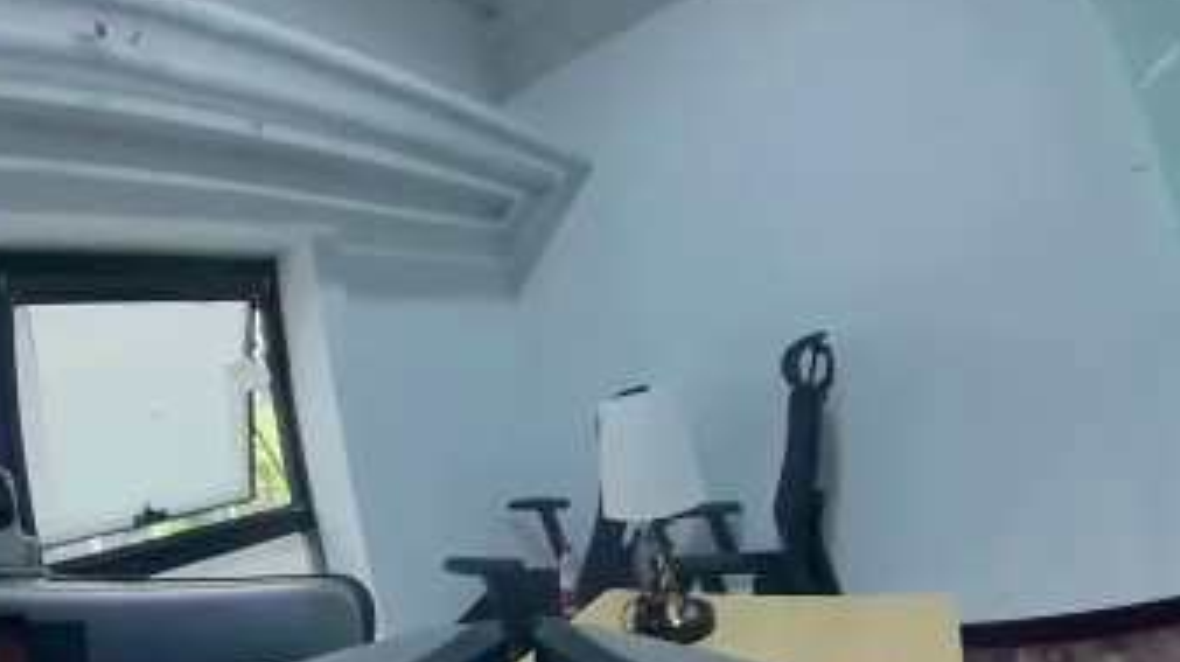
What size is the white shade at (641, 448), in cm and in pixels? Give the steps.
Actual span ≈ 18.2 cm
Opposite edges: (628, 395), (659, 518)
Apparent span = √((659 − 628)² + (518 − 395)²) = 127 px
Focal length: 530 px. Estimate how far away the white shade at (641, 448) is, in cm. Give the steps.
Depth = focal length × actual span ÷ apparent span = 530 × 18.2 ÷ 127 = 76.0 cm
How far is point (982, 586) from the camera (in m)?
1.278
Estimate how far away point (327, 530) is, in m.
1.696
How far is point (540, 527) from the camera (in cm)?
219.7
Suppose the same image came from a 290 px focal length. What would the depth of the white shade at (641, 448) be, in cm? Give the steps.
Depth = focal length × actual span ÷ apparent span = 290 × 18.2 ÷ 127 = 41.6 cm
